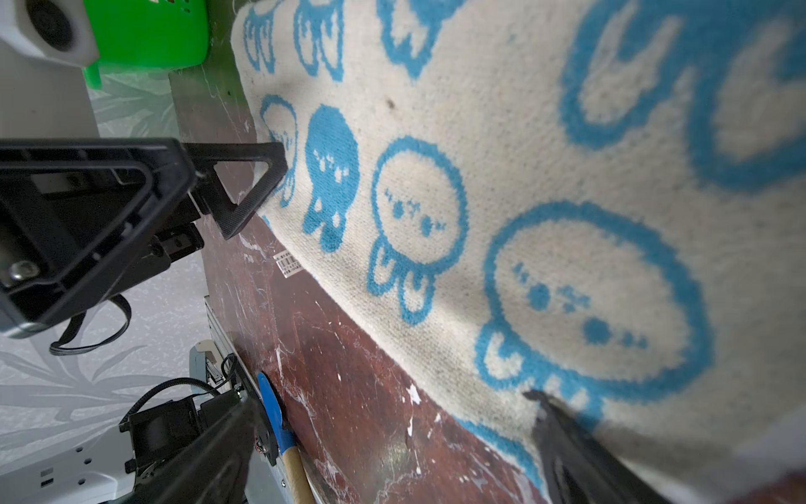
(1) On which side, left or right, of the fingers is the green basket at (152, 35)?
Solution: left
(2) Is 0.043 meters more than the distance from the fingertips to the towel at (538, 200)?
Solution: No.
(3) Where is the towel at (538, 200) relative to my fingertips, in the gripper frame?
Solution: Right: 0.042 meters, up: 0.064 meters and forward: 0.016 meters.
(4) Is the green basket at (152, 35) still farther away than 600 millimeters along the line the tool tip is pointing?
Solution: No.
